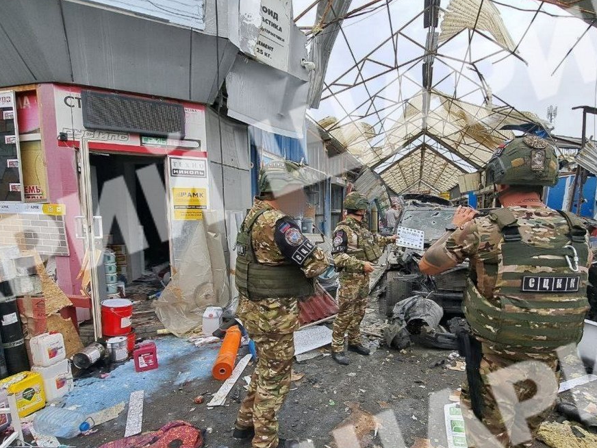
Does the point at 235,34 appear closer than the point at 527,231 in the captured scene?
No

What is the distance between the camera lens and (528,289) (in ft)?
5.08

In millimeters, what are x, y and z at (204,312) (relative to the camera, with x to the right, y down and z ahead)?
(-1365, 1313, 4945)

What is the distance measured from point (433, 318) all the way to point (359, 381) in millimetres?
1308

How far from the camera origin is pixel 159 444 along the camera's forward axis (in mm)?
2515

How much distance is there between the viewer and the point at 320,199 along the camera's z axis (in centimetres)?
1254

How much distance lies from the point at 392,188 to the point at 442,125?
19.4m

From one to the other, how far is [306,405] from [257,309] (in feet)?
4.11

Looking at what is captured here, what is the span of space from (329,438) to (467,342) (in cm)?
146

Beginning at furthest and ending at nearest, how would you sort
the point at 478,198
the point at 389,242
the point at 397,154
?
the point at 397,154, the point at 478,198, the point at 389,242

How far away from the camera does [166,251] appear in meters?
9.01

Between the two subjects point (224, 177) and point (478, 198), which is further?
point (478, 198)

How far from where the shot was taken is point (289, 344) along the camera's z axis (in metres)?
2.41

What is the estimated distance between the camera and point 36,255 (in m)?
3.80

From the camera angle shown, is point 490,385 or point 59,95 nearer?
point 490,385

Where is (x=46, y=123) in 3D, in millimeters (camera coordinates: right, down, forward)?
(-3251, -1311, 4559)

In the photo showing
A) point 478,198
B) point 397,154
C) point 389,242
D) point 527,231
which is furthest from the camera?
point 397,154

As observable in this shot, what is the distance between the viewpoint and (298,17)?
258 inches

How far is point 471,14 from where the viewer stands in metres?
7.46

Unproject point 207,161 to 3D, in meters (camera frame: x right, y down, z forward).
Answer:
(-1.43, -1.01, 5.39)

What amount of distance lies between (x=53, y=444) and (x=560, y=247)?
372 cm

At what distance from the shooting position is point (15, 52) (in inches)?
172

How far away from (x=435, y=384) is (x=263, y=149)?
19.4 ft
